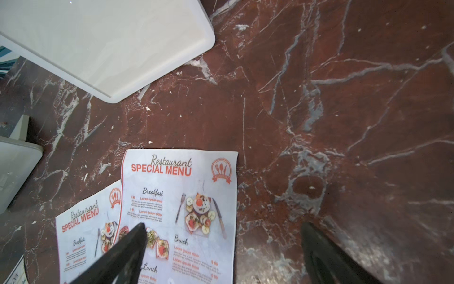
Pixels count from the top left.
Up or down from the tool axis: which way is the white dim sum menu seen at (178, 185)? For pointing at the white dim sum menu seen at (178, 185), the required vertical shift in the tool frame is down.
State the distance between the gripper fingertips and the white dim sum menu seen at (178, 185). Measured at the fingertips, my distance to the white dim sum menu seen at (178, 185) is 0.082 m.
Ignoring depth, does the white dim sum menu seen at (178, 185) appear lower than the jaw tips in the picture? No.
